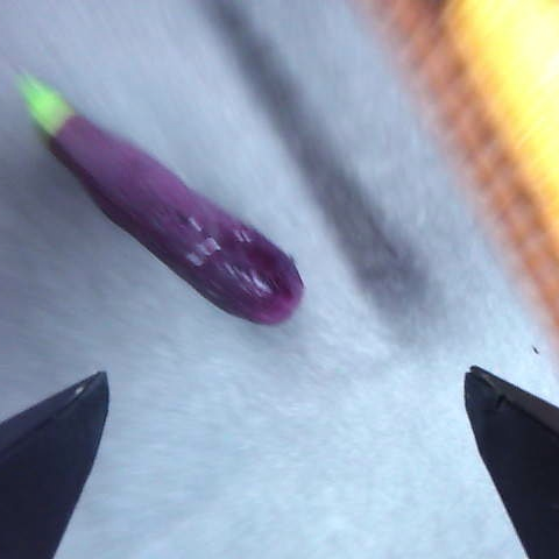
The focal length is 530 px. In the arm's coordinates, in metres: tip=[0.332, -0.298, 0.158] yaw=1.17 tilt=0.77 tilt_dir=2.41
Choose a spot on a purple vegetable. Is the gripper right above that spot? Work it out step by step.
Purple vegetable: pixel (221, 255)
Where the gripper would land: (203, 434)
Gap right in the picture ≈ -0.002 m
Gap up in the picture ≈ 0.077 m
Picture right, in the arm's axes = (cos(yaw), sin(yaw)) = (cos(1.17), sin(1.17)) = (0.390, 0.921)
Picture up, in the arm's axes = (-sin(yaw), cos(yaw)) = (-0.921, 0.390)
Move = gap right · picture right + gap up · picture up = -0.002 · (0.390, 0.921) + 0.077 · (-0.921, 0.390) = (-0.072, 0.028) m
Target = tip + move = (0.332, -0.298) + (-0.072, 0.028) = (0.260, -0.270) m
Distance to move = √((-0.072)² + 0.028²) = 0.077 m
Lined up (within 0.02 m)? 0.077 ≥ 0.02, so no
